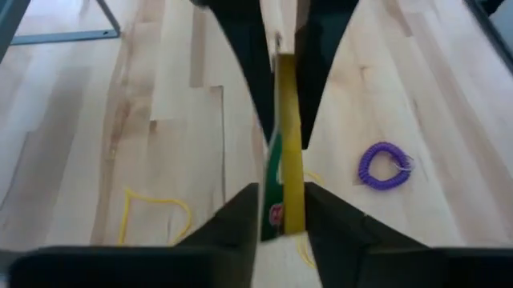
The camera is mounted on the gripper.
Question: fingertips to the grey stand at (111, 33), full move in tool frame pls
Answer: left 22.4 cm / up 8.3 cm / forward 30.6 cm

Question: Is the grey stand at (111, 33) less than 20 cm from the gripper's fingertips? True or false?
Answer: false

